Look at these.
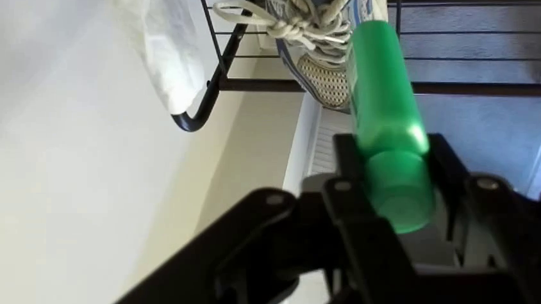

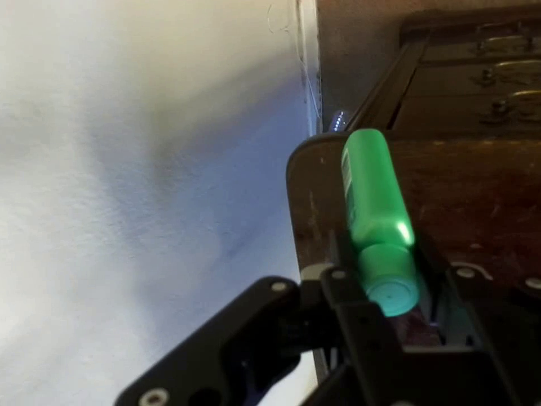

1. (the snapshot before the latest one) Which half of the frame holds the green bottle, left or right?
Right.
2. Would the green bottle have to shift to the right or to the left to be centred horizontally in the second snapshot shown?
Left.
